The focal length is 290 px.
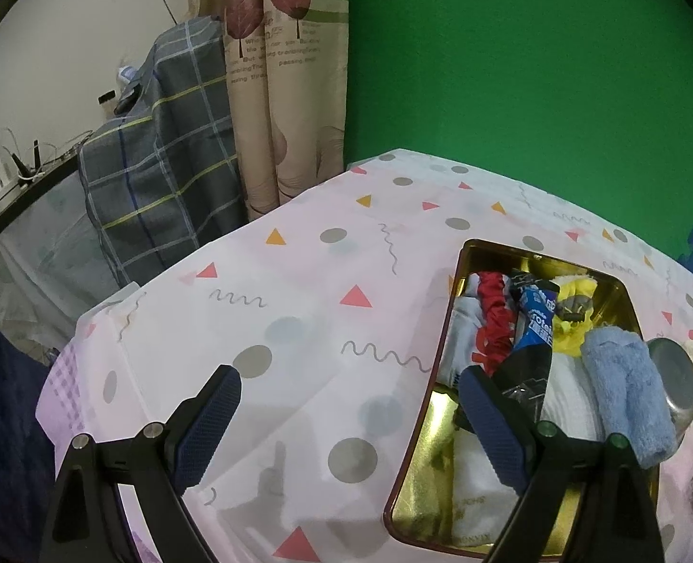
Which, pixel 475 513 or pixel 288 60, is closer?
pixel 475 513

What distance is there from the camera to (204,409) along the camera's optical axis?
7.8 cm

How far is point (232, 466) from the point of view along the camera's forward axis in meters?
0.16

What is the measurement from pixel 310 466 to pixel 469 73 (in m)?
0.60

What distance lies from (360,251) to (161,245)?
541 mm

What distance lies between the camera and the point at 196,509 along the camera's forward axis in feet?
0.43

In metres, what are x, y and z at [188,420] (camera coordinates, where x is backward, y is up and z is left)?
(-0.071, -0.041, 0.047)

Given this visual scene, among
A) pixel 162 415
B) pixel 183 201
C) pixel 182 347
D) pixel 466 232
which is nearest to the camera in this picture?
pixel 162 415

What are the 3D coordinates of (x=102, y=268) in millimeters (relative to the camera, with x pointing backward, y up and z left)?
(-523, 35, 588)

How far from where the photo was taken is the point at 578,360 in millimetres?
153

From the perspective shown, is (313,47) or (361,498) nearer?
(361,498)

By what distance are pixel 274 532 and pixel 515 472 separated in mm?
152

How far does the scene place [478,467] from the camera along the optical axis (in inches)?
4.99

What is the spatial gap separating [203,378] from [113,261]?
569mm

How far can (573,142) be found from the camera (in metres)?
0.34

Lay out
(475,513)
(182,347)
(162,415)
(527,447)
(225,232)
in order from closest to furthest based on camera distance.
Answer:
(527,447) → (475,513) → (162,415) → (182,347) → (225,232)

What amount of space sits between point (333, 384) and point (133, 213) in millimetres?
622

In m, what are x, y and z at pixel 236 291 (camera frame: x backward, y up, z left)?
(-0.283, -0.010, 0.112)

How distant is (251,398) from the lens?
19.7 cm

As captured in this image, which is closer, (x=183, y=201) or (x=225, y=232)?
(x=183, y=201)

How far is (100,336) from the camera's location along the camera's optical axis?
0.23 metres

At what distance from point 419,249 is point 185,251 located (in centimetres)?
56.7

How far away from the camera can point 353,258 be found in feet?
1.01
